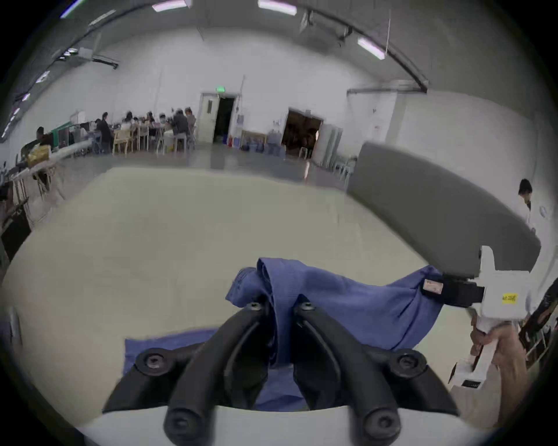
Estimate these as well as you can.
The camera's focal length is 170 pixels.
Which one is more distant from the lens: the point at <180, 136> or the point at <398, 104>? The point at <398, 104>
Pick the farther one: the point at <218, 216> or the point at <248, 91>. The point at <248, 91>
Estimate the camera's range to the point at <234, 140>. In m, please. 5.81 meters
